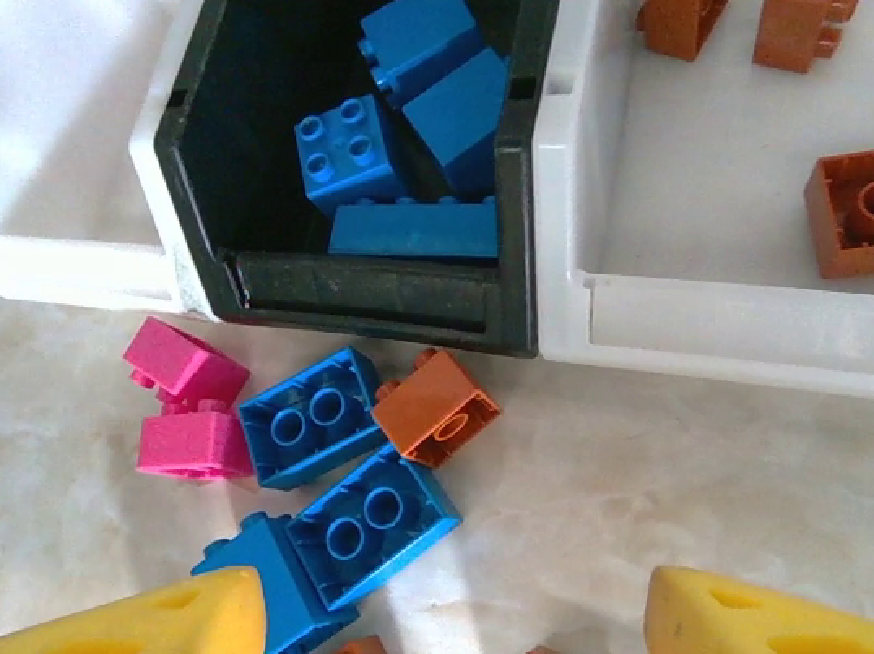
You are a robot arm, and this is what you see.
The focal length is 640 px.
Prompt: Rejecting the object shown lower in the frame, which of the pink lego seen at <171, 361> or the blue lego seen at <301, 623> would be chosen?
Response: the pink lego

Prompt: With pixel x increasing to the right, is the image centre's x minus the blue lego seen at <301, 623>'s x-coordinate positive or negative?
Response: positive

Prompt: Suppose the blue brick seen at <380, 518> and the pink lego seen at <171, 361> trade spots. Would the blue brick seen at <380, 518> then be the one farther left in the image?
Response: yes

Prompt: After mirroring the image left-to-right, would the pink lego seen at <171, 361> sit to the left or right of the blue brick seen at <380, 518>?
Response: right

